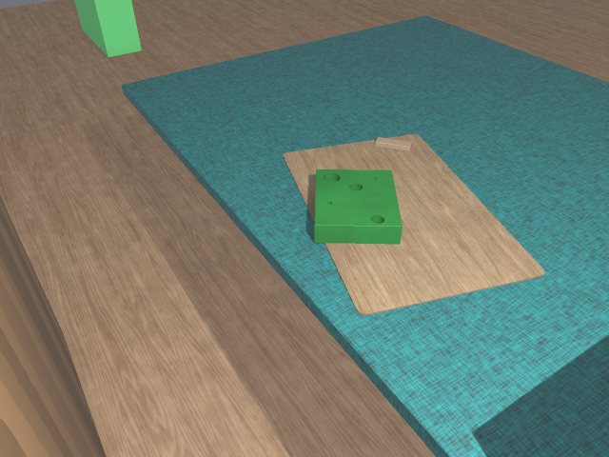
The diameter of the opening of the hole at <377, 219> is 2.1 cm.
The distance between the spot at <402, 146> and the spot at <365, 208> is 25.5 cm.
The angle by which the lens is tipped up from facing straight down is 51 degrees.
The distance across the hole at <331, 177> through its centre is 2.9 cm.
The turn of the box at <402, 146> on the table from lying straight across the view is 18 degrees.
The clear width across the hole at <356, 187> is 2.2 cm.
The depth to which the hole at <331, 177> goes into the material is 1.2 cm.
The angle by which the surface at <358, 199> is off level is 0 degrees.
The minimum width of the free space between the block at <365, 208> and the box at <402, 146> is 13.2 cm.
